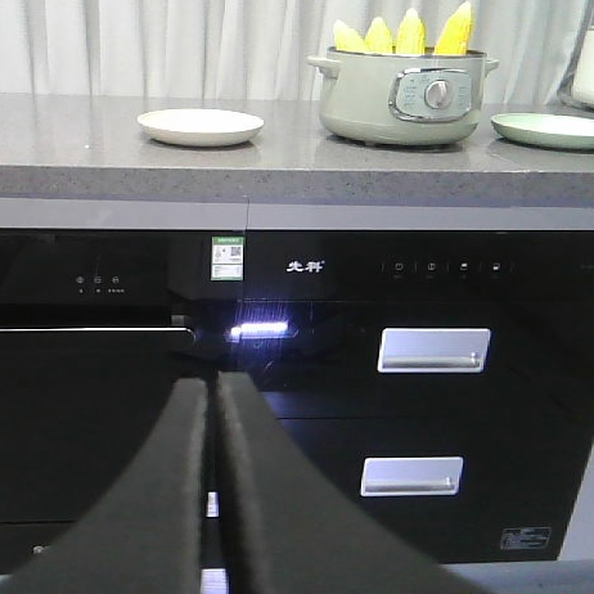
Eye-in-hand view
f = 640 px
The black appliance @ column 435, row 365 is how far from the camera? 985 mm.
what depth is the pot @ column 404, row 99 at 910 mm.
How big is the pot @ column 404, row 99 along its longest side? 234 mm.
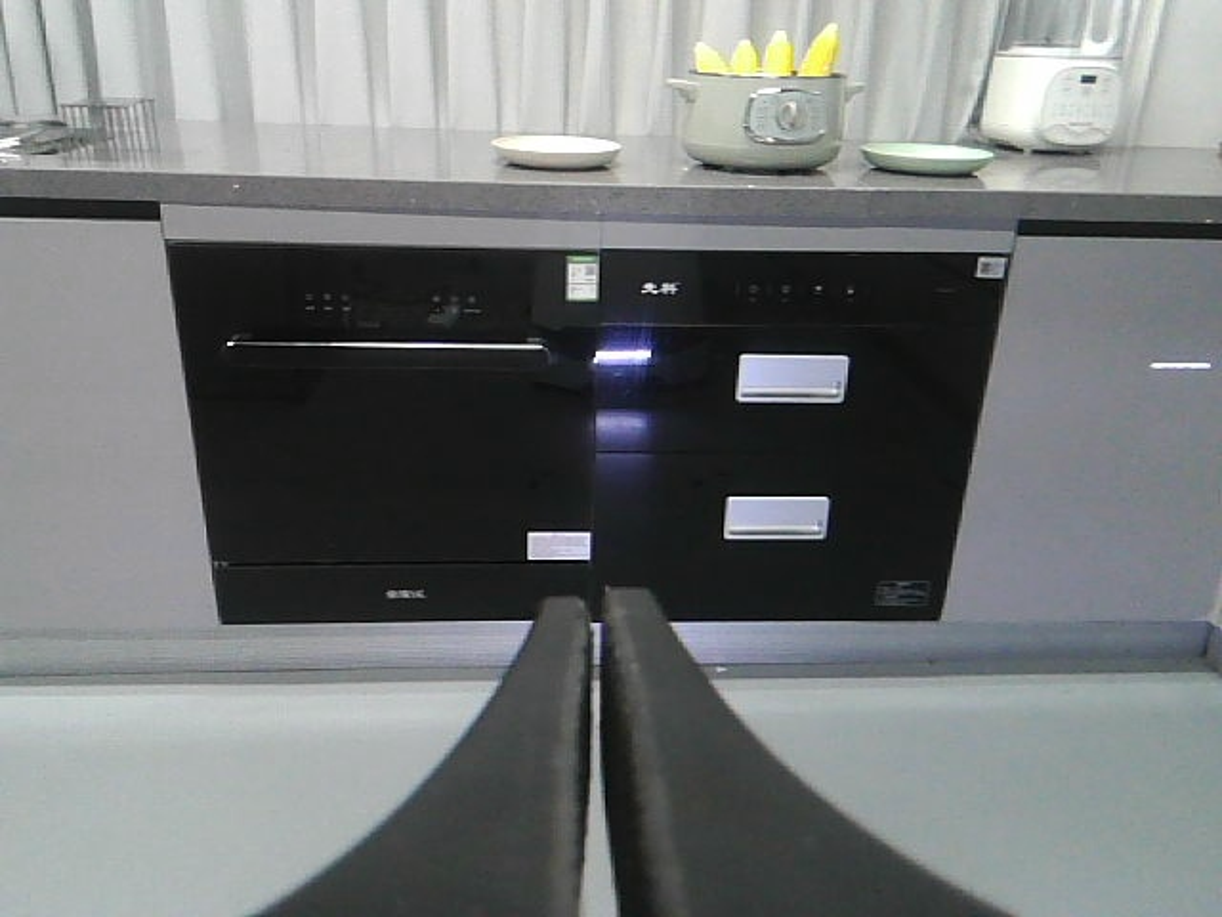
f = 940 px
The pot is how far from the camera? 1355 mm.
what depth is the black appliance at 1414 mm.
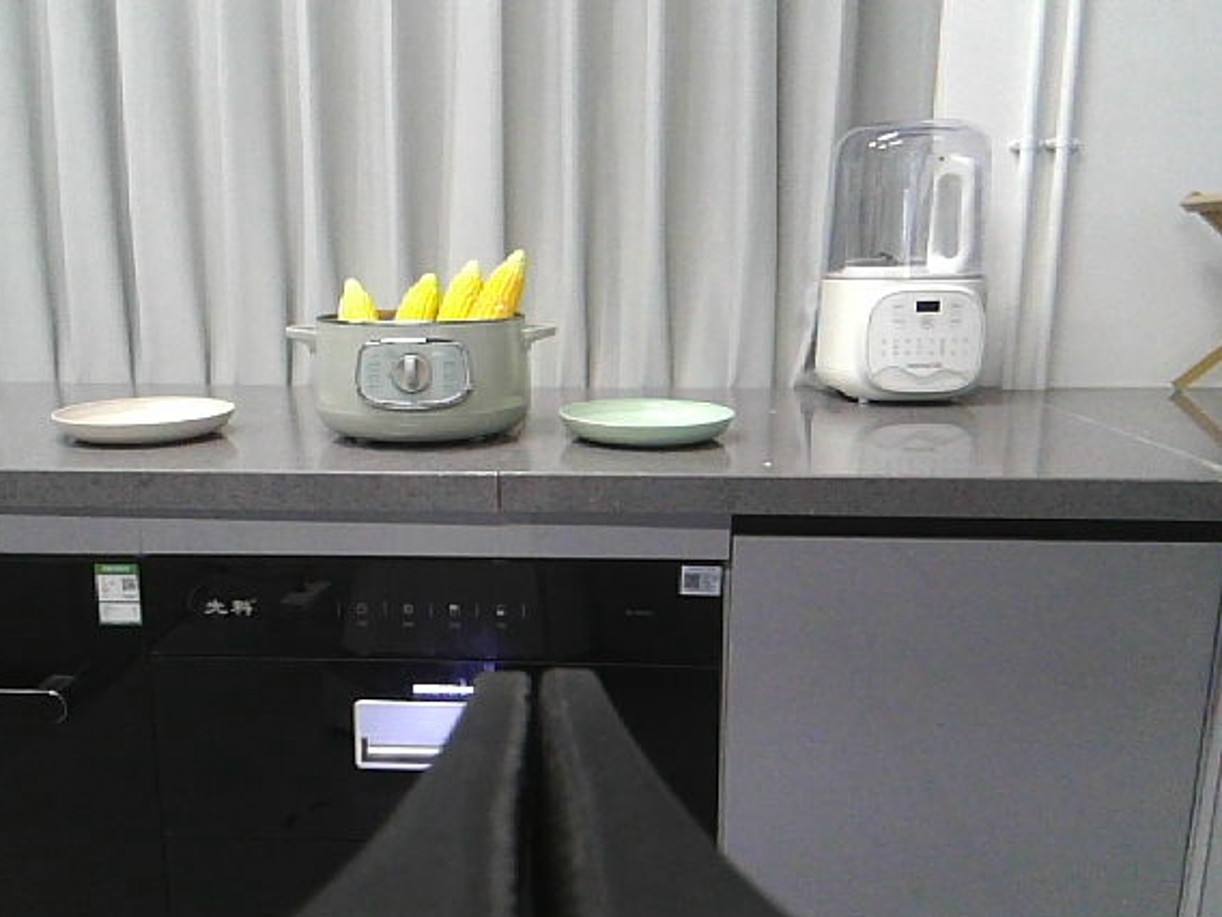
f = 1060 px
The pot is how far from the camera? 1120 mm.
what depth is the white blender at 1409 mm.
